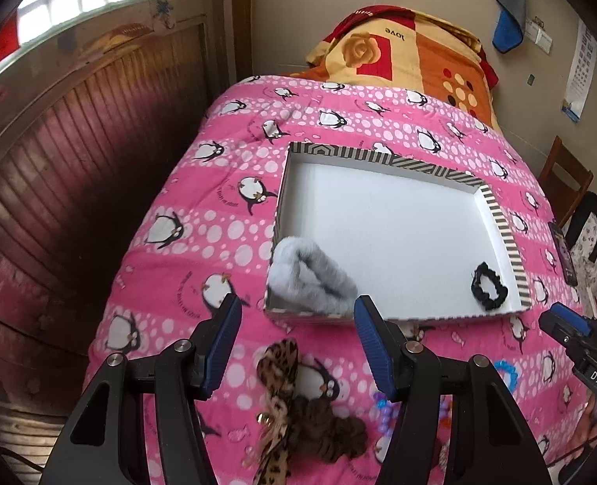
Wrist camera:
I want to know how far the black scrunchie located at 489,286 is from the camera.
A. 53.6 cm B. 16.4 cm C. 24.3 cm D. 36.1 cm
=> C
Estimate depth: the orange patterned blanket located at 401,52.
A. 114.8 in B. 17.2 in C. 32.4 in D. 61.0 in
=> B
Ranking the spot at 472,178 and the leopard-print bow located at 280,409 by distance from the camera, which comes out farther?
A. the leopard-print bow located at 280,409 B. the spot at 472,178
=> B
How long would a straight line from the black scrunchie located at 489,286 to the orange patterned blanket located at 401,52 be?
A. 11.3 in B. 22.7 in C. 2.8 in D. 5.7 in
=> B
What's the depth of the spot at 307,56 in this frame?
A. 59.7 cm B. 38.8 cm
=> A
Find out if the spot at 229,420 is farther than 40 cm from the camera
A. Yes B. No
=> B
